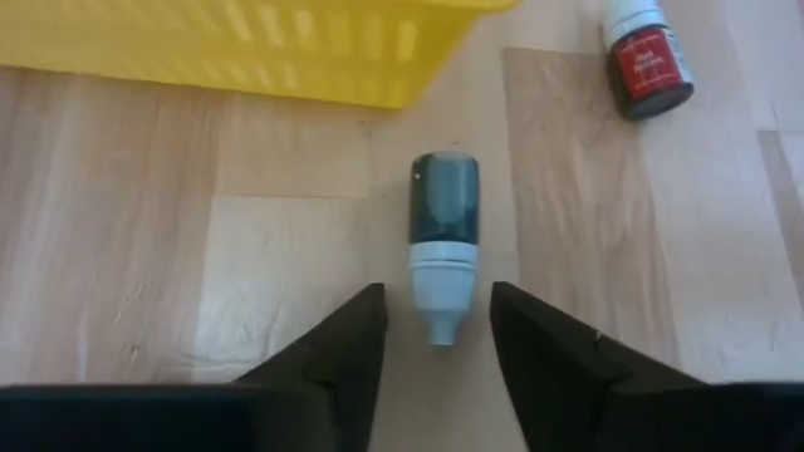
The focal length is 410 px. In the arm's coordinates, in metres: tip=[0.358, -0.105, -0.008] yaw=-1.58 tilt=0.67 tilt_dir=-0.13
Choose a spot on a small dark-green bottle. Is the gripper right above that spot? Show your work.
Small dark-green bottle: pixel (445, 214)
Going straight down, the gripper lands at: (442, 300)
Offset right in the image ~ -0.001 m
Offset up in the image ~ 0.020 m
Image right, in the arm's axes = (cos(yaw), sin(yaw)) = (cos(-1.58), sin(-1.58)) = (-0.009, -1.000)
Image up, in the arm's axes = (-sin(yaw), cos(yaw)) = (1.000, -0.009)
Move = offset right * image right + offset up * image up = -0.001 * (-0.009, -1.000) + 0.020 * (1.000, -0.009) = (0.020, 0.001) m
Goal = tip + move = (0.358, -0.105) + (0.020, 0.001) = (0.378, -0.104) m
Length of the move = sqrt(0.020**2 + 0.001**2) = 0.02002 m
Lined up (within 0.02 m)? 0.02002 >= 0.02, so no
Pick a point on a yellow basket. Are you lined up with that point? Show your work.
Yellow basket: pixel (251, 50)
Going straight down, the gripper lands at: (442, 300)
Offset right in the image ~ -0.049 m
Offset up in the image ~ 0.055 m
Image right, in the arm's axes = (cos(yaw), sin(yaw)) = (cos(-1.58), sin(-1.58)) = (-0.009, -1.000)
Image up, in the arm's axes = (-sin(yaw), cos(yaw)) = (1.000, -0.009)
Move = offset right * image right + offset up * image up = -0.049 * (-0.009, -1.000) + 0.055 * (1.000, -0.009) = (0.055, 0.049) m
Goal = tip + move = (0.358, -0.105) + (0.055, 0.049) = (0.413, -0.056) m
Length of the move = sqrt(0.055**2 + 0.049**2) = 0.074 m
Lined up (within 0.02 m)? 0.074 >= 0.02, so no
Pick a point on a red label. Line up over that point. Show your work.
Red label: pixel (647, 63)
Going straight down, the gripper lands at: (442, 300)
Offset right in the image ~ 0.063 m
Offset up in the image ~ 0.072 m
Image right, in the arm's axes = (cos(yaw), sin(yaw)) = (cos(-1.58), sin(-1.58)) = (-0.009, -1.000)
Image up, in the arm's axes = (-sin(yaw), cos(yaw)) = (1.000, -0.009)
Move = offset right * image right + offset up * image up = 0.063 * (-0.009, -1.000) + 0.072 * (1.000, -0.009) = (0.071, -0.064) m
Goal = tip + move = (0.358, -0.105) + (0.071, -0.064) = (0.429, -0.169) m
Length of the move = sqrt(0.071**2 + (-0.064)**2) = 0.096 m
Lined up to begin with (within 0.02 m)? 0.096 >= 0.02, so no
